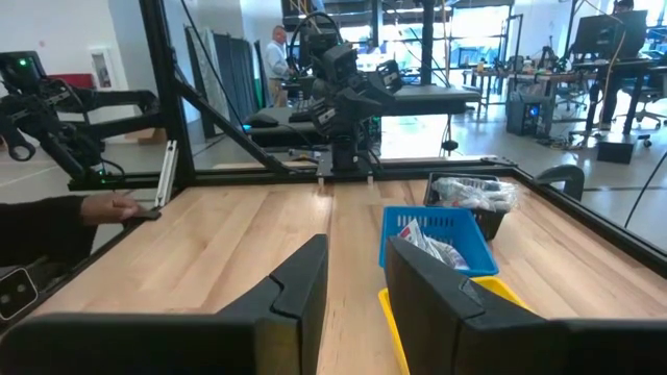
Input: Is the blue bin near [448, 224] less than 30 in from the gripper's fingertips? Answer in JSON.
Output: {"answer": true}
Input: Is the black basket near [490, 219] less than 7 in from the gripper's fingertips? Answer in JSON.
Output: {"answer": false}
